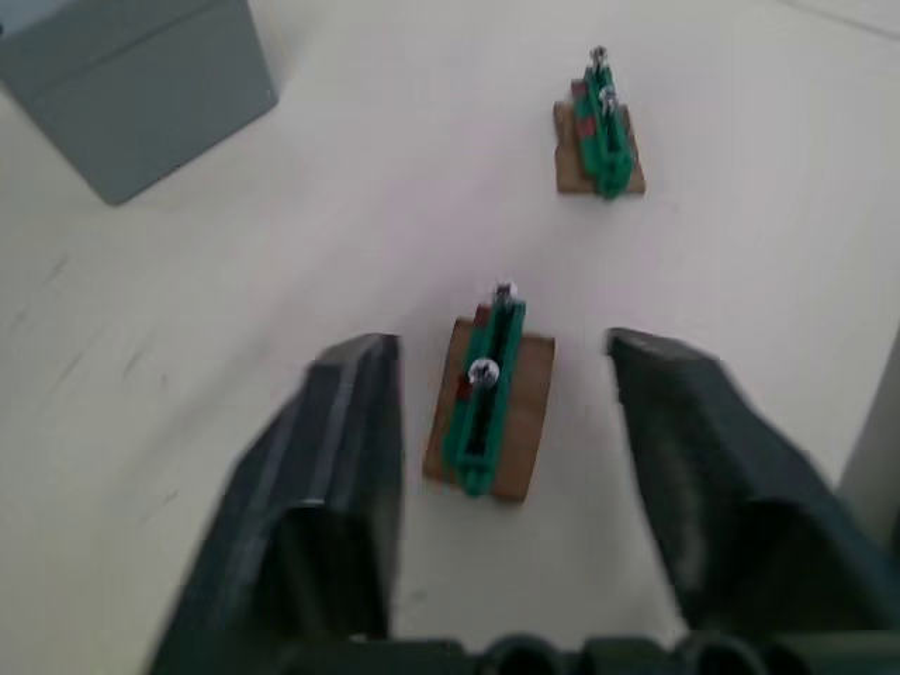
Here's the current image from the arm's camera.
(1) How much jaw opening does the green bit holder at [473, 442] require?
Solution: 11 mm.
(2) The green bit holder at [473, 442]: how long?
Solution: 46 mm.
